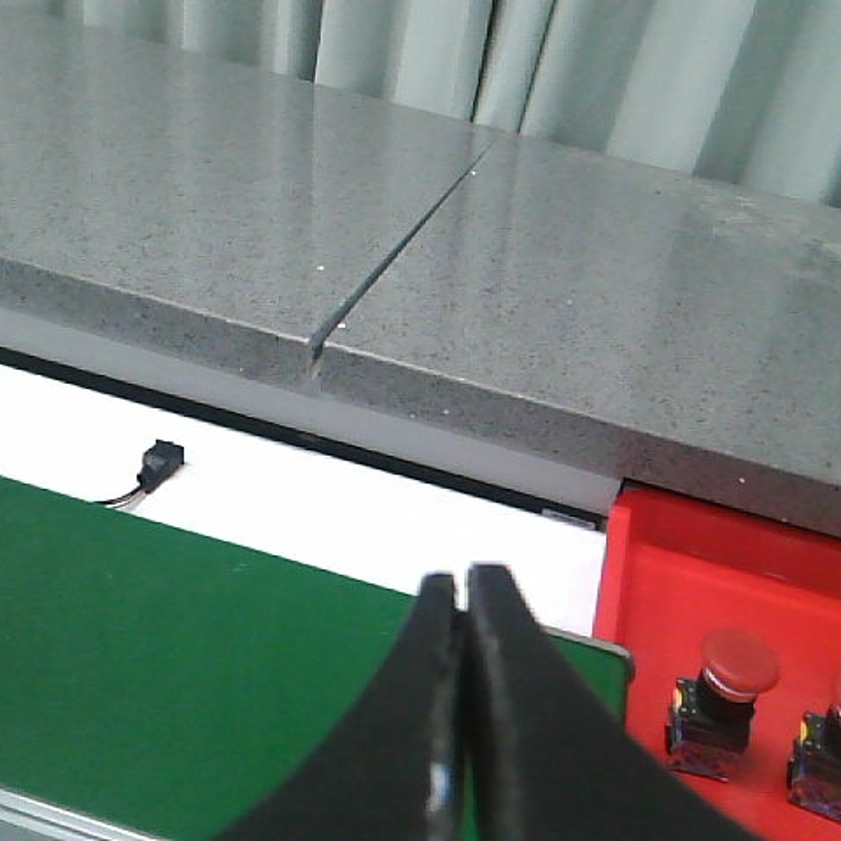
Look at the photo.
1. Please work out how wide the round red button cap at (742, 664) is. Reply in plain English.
About 3.6 centimetres, judging by the image.
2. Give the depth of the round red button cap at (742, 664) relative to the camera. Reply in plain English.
Roughly 41.7 centimetres from the viewpoint.
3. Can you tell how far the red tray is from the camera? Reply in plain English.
Close to 58.5 centimetres.
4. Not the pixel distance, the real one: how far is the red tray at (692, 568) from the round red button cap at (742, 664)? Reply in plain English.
Looks like 17.0 centimetres.
